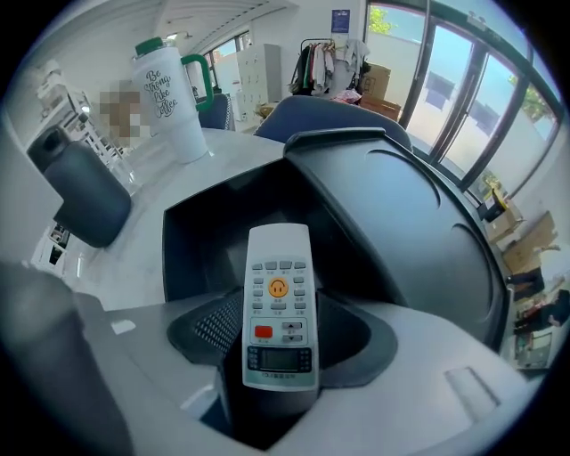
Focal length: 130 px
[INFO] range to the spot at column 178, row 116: 0.9 ft
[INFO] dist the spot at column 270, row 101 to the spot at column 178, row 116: 6.4 ft
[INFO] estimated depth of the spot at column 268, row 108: 4.5 ft
